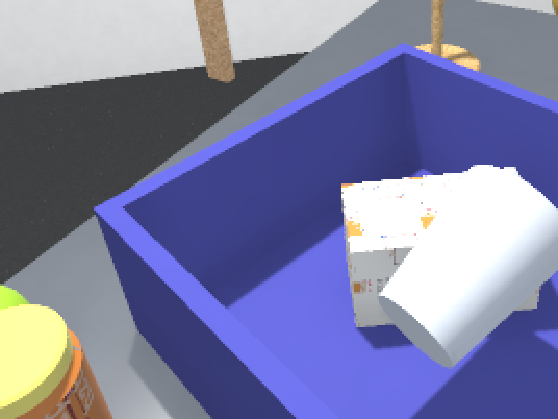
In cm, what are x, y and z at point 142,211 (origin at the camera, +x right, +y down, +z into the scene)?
(-9.0, 0.0, 43.5)

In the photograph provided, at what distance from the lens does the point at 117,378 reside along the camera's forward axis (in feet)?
1.557

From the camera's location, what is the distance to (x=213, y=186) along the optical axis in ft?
1.529

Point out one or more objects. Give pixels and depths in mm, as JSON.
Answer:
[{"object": "jar", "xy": [30, 411], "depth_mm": 349}, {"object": "cup", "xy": [475, 263], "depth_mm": 342}]

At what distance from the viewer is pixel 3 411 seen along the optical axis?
33.8 centimetres

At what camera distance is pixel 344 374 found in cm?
44.9

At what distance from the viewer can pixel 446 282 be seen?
34.2 cm

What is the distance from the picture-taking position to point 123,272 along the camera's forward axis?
44.4cm

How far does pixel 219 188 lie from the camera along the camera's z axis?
1.545 feet

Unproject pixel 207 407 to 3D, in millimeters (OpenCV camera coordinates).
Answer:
(-45, 124, 437)

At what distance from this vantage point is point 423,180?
469 millimetres
